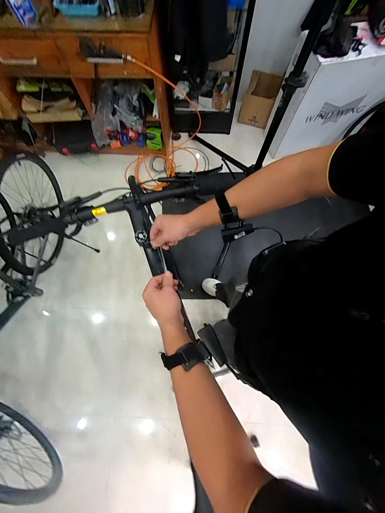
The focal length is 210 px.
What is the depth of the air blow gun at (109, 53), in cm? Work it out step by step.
Edges: (79, 40), (134, 63)
Real span ≈ 30.3 cm
Span in pixels = √((134 − 79)² + (63 − 40)²) = 60 px
Depth = focal length × real span ÷ span in pixels = 210 × 30.3 ÷ 60 = 106.0 cm
